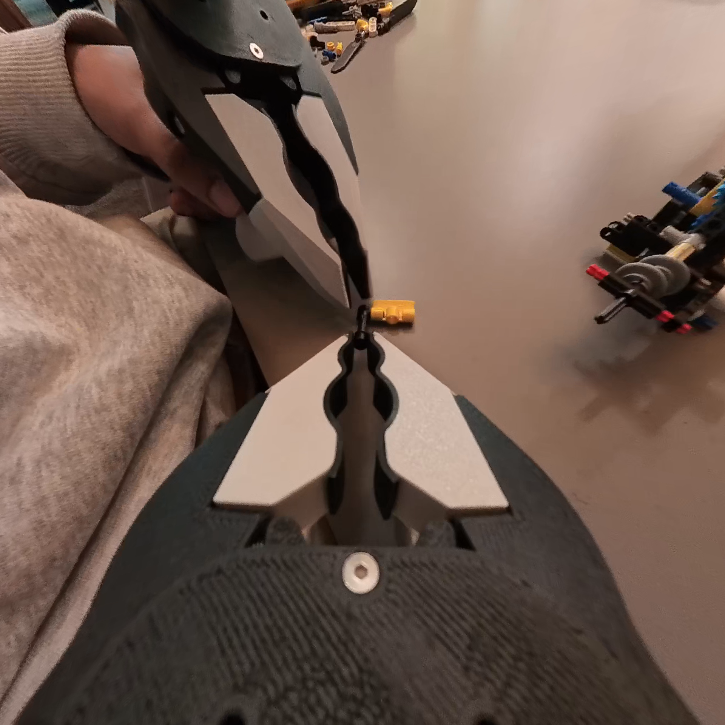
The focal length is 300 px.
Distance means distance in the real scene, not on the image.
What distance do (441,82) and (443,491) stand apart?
34.5cm

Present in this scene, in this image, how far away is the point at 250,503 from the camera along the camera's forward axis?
64 mm

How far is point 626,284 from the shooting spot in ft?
0.415

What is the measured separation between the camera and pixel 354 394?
159 millimetres

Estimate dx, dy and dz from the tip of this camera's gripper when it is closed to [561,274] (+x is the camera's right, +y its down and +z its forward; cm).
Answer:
(11.6, -3.7, 2.5)

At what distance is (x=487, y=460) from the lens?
7.4cm

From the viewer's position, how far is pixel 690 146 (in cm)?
20.9

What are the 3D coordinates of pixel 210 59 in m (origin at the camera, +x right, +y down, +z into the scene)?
(-0.060, -0.119, 0.119)

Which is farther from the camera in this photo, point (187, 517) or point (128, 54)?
point (128, 54)

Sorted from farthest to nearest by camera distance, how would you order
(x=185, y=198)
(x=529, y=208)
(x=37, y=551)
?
1. (x=529, y=208)
2. (x=185, y=198)
3. (x=37, y=551)

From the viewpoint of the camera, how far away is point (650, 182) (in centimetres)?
19.9

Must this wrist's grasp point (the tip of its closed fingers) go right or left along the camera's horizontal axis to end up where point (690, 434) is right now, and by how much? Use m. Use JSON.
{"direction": "right", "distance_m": 0.147}

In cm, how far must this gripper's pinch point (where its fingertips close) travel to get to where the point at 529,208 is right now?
14.8

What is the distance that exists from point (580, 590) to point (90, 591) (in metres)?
0.126

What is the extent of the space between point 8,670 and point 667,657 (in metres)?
0.202

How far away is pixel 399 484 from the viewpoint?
70mm

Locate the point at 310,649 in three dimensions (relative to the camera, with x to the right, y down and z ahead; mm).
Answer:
(-7, 40, 42)

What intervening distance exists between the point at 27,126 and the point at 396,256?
0.210m

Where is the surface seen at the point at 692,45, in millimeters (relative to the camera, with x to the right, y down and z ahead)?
(279, -268, 257)

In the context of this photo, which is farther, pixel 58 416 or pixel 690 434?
pixel 690 434

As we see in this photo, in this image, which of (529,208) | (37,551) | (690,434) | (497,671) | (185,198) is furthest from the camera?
(529,208)

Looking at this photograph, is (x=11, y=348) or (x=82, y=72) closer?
(x=11, y=348)

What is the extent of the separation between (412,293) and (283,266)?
0.281 feet

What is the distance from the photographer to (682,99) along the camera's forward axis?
0.230 metres

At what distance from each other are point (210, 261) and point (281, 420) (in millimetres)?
172

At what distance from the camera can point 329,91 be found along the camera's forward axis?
0.525ft

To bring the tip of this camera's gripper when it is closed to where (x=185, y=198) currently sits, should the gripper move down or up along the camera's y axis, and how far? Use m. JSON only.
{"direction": "up", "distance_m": 0.080}
